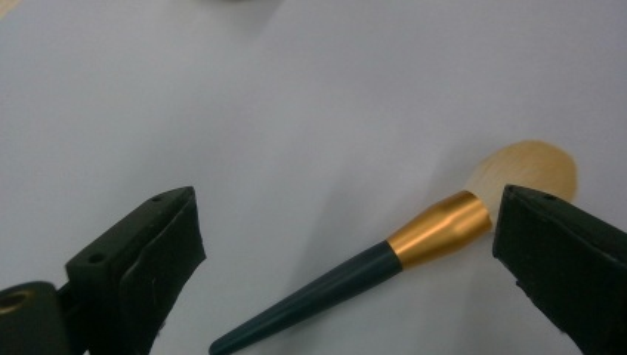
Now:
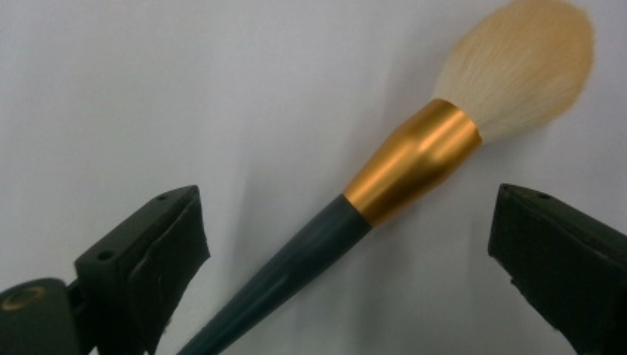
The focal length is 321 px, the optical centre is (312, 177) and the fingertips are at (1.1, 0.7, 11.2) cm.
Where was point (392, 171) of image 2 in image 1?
[425, 230]
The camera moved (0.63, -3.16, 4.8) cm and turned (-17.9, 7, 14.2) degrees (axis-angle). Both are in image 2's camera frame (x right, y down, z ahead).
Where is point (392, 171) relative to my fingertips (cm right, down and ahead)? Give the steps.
Same point in image 1: (425, 230)
Lens distortion: small
Without the rotation = (425, 230) rotated by (17.9, -7, -14.2) degrees = (380, 106)
Disparity in y = 106 - 171 = -65 px
Pixels from centre = 106 - 177 = -71 px
Depth = (focal length * move down - pixels from centre * move ahead) / disparity = (321 * (-3.16) - (-71) * 4.8) / (-65) = (-1014.36 - (-340.8)) / (-65) = -673.56 / (-65) = 10.4 cm
Right of the camera = (x - centre x) * depth / focal length = (392 - 312) * 10.4 / 321 = 2.6 cm
Down from the camera = (y - centre y) * depth / focal length = (171 - 177) * 10.4 / 321 = -0.2 cm
From the fingertips = (right, down, depth) - fingertips = (2.6, -0.2, 10.4) - (1.1, 0.7, 11.2) = (1.5, -0.9, -0.8) cm
Is that point where the fingertips would close? maybe
